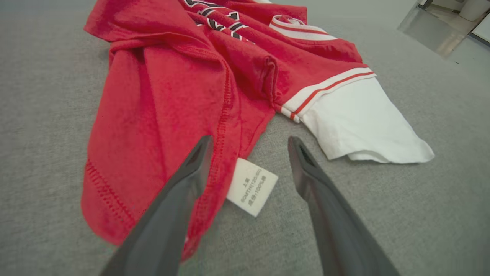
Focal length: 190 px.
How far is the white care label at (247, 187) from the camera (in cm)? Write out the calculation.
Real size ~ 2.6 cm
Opposite edges: (238, 206), (259, 166)
Size in the image = sqrt((259 - 238)**2 + (206 - 166)**2) = 45 px
Distance = focal length * real size / size in the image = 190 * 2.6 / 45 = 11.0 cm
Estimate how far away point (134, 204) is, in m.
0.11
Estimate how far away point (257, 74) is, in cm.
15.4
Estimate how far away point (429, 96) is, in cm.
26.2
